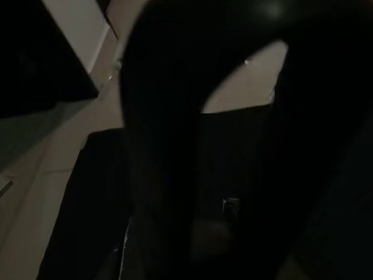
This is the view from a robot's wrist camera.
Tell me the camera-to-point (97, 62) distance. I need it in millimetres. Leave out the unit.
1227

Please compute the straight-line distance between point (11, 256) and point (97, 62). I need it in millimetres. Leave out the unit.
683

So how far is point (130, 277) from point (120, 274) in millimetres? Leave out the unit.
3

